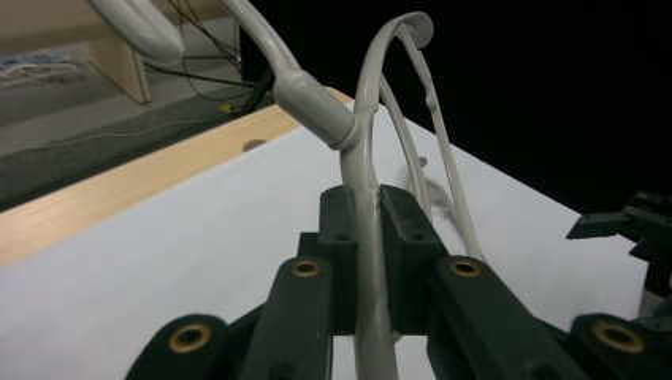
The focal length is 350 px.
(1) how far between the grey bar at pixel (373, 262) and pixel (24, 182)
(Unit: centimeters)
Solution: Just about 163.3 centimeters.
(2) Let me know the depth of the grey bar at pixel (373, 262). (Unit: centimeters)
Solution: It's 8.6 centimeters away.
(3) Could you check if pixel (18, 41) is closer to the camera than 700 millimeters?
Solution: no
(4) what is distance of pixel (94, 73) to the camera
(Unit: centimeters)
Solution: Looks like 181.8 centimeters.
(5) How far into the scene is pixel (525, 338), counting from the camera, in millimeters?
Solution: The camera is 48 millimeters from pixel (525, 338).
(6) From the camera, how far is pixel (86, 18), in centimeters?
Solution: Roughly 132.3 centimeters.
